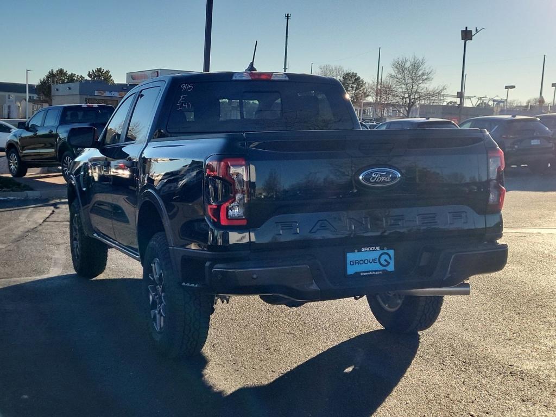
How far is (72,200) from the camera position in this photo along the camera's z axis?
728 centimetres

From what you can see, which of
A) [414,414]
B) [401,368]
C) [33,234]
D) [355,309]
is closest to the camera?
[414,414]

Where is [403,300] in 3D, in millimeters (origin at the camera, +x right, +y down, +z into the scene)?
(954, 699, 5176)

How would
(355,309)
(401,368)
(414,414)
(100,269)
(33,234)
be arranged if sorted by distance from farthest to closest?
(33,234) → (100,269) → (355,309) → (401,368) → (414,414)

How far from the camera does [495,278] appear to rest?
7.08m

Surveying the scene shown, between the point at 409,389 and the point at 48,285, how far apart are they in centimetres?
407

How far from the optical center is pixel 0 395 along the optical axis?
4008 mm

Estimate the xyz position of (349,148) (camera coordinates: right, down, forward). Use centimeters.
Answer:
(42, -35, 398)

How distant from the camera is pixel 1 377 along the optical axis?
430 cm

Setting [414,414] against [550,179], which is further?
[550,179]

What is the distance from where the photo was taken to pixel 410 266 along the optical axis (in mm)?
4207

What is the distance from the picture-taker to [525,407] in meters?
3.84

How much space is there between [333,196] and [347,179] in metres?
0.13

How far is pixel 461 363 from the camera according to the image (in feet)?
15.0

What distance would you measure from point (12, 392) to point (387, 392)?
224 cm

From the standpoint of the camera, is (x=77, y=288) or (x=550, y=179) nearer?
(x=77, y=288)

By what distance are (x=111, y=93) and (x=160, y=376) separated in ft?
149

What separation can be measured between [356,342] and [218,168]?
2005 mm

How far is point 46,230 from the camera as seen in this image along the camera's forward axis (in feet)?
32.6

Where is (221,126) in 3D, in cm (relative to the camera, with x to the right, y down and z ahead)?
(-45, -65, 538)

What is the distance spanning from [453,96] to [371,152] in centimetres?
4957

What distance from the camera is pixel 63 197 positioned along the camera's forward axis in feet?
46.4
